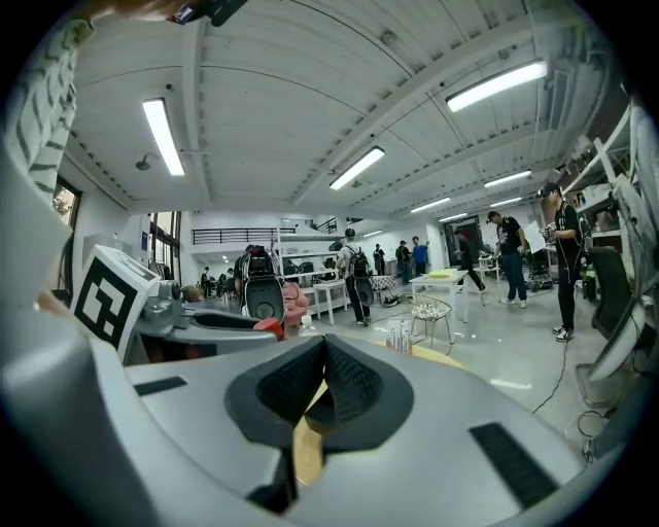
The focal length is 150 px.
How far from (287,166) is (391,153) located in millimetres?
1824

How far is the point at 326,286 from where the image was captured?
9.498 ft

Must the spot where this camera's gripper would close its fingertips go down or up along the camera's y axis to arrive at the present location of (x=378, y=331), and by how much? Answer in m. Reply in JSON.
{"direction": "down", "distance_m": 1.059}

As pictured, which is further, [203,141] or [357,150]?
[357,150]

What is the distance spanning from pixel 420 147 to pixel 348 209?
2.644m

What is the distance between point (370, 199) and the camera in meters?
4.077

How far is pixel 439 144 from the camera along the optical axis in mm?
1932

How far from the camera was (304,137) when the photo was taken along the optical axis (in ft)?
5.949

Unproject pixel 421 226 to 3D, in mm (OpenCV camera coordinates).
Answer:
(2876, -1066, 4363)

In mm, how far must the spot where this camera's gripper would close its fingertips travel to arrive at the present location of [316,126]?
2360

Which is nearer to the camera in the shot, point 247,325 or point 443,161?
point 247,325

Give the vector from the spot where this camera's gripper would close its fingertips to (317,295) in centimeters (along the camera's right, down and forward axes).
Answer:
(-22.7, 66.2, 303.9)

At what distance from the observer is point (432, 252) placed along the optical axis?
4.290 m

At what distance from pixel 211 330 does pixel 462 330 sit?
261.9cm

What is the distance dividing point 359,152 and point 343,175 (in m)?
0.466

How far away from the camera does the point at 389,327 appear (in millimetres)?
560

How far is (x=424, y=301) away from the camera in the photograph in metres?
1.702

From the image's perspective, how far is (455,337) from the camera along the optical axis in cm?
156.6

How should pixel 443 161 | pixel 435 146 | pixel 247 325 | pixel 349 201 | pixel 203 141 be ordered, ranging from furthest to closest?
pixel 349 201, pixel 443 161, pixel 435 146, pixel 203 141, pixel 247 325

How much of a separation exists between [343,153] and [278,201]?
6.904 feet

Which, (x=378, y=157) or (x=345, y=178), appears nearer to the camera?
(x=378, y=157)

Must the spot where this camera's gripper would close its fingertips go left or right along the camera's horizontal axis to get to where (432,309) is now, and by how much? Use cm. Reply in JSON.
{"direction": "right", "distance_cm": 115.3}

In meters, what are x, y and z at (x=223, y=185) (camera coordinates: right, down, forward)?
(-2.068, -1.488, 2.550)

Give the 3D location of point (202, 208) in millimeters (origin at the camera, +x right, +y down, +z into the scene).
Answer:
(-2657, -1110, 2645)

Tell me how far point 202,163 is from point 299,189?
6.667 ft

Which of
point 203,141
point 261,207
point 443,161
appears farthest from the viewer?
point 261,207

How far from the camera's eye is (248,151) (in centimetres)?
187.6
